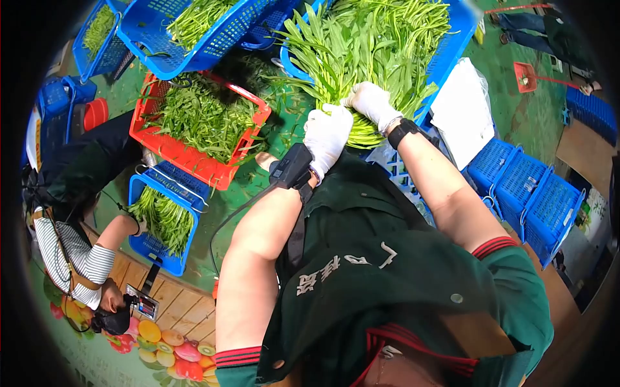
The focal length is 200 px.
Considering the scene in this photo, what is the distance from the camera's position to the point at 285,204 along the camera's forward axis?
0.911ft

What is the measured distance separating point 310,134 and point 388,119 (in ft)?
0.463

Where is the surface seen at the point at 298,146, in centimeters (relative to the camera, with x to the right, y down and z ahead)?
(-3.5, -7.5, 27.0)

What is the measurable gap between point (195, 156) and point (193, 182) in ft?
0.562

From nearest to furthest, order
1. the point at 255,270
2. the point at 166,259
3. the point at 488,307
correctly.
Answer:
the point at 488,307 → the point at 255,270 → the point at 166,259

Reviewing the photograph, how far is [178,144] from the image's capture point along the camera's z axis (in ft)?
2.603

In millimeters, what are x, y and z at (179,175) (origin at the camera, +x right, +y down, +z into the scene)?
(-776, -135, 862)

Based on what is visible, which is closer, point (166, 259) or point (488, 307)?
point (488, 307)

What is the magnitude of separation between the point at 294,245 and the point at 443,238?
0.215 meters

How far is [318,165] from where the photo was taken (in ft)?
1.085

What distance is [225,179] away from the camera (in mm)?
785

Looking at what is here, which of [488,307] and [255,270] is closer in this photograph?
[488,307]

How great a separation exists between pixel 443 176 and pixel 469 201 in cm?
6.1

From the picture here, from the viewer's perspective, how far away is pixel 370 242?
194 mm

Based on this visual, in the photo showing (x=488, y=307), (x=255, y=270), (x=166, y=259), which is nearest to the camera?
(x=488, y=307)

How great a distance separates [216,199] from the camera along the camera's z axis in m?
1.159

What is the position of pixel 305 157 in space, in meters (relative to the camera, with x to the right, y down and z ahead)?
(-0.024, -0.060, 0.275)

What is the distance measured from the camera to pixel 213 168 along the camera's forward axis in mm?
848

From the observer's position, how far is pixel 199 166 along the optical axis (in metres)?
0.801

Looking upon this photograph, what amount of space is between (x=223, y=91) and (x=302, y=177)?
31.00 inches

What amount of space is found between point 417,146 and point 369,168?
0.213 meters

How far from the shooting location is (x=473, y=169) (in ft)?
3.416
